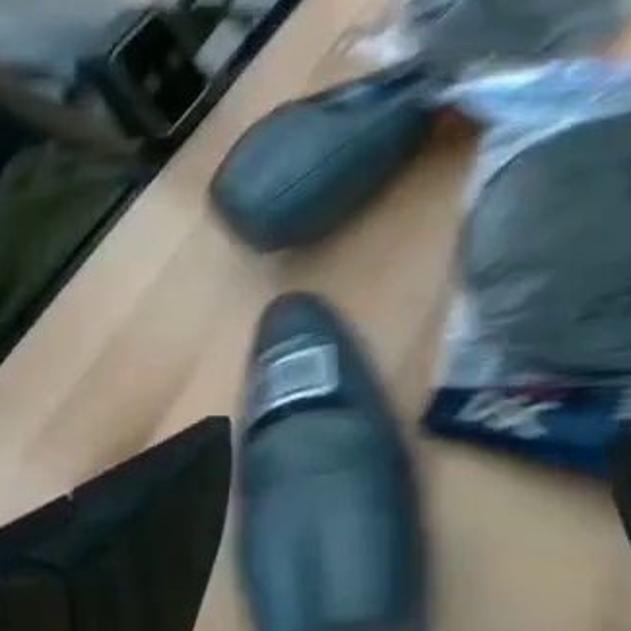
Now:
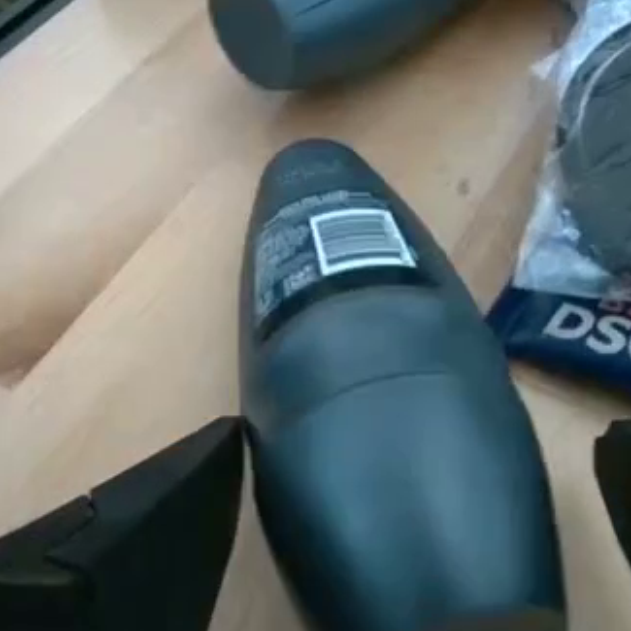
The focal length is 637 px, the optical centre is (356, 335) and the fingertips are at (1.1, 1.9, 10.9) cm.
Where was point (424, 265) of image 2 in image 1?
[342, 390]
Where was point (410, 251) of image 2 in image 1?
[333, 380]
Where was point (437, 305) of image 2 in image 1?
[343, 422]
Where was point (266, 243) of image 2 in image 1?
[258, 375]
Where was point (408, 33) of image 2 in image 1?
[362, 187]
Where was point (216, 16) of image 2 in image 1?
[220, 208]
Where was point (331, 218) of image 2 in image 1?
[286, 361]
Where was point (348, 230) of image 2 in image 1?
[294, 370]
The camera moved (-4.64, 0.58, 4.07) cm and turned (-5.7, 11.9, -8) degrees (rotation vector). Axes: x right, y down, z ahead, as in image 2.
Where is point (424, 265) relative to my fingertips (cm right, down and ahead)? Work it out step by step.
Match in image 1: (342, 390)
Lens distortion: small
With the camera's turn undone = (342, 390) rotated by (5.7, -11.9, 8) degrees = (204, 315)
Shift in x = 204 - 424 = -220 px
Pixels from centre = 204 - 356 = -152 px
Depth = (focal length · move right - pixels from centre · move ahead) / shift = (637 · (-4.64) - (-152) · 4.07) / (-220) = (-2955.68 - (-618.64)) / (-220) = -2337.04 / (-220) = 10.6 cm
Right of the camera = (x - centre x) · depth / focal length = (424 - 356) · 10.6 / 637 = 1.1 cm
Down from the camera = (y - centre y) · depth / focal length = (265 - 335) · 10.6 / 637 = -1.2 cm
Offset = (right, down, depth) - fingertips = (1.1, -1.2, 10.6) - (1.1, 1.9, 10.9) = (0.0, -3.1, -0.3) cm
Between the fingers? no
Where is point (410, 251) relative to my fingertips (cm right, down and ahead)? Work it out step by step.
Match in image 1: (333, 380)
Lens distortion: small
With the camera's turn undone = (333, 380) rotated by (5.7, -11.9, 8) degrees = (196, 304)
Shift in x = 196 - 410 = -214 px
Pixels from centre = 196 - 356 = -160 px
Depth = (focal length · move right - pixels from centre · move ahead) / shift = (637 · (-4.64) - (-160) · 4.07) / (-214) = (-2955.68 - (-651.2)) / (-214) = -2304.48 / (-214) = 10.8 cm
Right of the camera = (x - centre x) · depth / focal length = (410 - 356) · 10.8 / 637 = 0.9 cm
Down from the camera = (y - centre y) · depth / focal length = (251 - 335) · 10.8 / 637 = -1.4 cm
Offset = (right, down, depth) - fingertips = (0.9, -1.4, 10.8) - (1.1, 1.9, 10.9) = (-0.2, -3.3, -0.1) cm
Between the fingers? no
